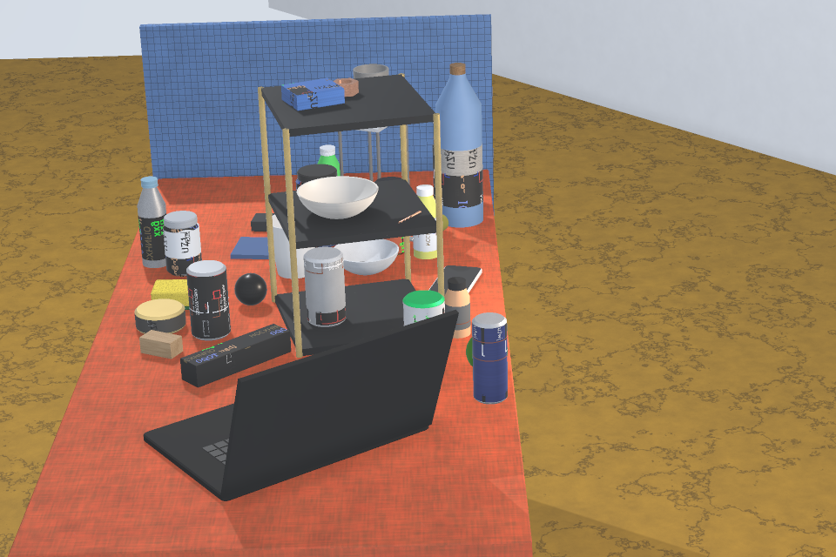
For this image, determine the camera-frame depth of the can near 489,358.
272cm
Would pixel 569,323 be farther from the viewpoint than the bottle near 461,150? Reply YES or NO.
YES
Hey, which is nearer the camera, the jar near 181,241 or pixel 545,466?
The jar near 181,241
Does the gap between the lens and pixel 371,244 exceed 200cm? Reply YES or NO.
YES
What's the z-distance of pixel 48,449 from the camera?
433cm
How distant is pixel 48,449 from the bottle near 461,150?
150cm
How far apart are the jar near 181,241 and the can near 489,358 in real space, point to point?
77cm
